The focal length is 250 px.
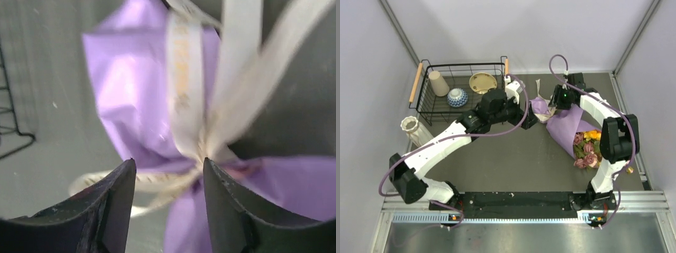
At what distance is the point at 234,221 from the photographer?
77mm

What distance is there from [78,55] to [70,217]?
0.238 meters

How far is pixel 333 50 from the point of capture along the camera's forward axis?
0.556ft

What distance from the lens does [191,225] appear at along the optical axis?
18.3 cm

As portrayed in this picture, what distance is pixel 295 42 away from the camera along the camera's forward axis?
0.158 metres

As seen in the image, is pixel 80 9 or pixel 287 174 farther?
pixel 80 9

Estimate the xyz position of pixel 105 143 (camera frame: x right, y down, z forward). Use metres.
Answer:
(-0.072, 0.020, 0.286)

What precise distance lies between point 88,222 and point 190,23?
0.150 meters

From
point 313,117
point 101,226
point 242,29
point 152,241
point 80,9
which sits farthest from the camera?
point 152,241

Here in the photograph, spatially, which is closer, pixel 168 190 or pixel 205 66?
pixel 205 66

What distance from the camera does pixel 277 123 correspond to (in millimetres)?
198

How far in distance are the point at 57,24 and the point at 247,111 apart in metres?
0.227

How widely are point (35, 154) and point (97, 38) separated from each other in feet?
0.728

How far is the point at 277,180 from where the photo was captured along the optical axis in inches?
6.85

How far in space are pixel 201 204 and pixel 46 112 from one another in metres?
0.235

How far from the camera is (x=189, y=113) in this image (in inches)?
6.84

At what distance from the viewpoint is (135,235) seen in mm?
302

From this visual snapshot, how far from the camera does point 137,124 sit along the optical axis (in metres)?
0.203

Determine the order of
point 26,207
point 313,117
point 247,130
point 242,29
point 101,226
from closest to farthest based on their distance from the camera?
point 101,226, point 242,29, point 313,117, point 247,130, point 26,207

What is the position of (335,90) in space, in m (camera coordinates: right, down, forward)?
(0.121, -0.026, 0.175)

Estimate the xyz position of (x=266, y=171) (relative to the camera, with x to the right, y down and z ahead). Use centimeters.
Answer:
(7.2, 3.4, 17.9)

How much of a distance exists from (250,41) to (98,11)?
15.9cm
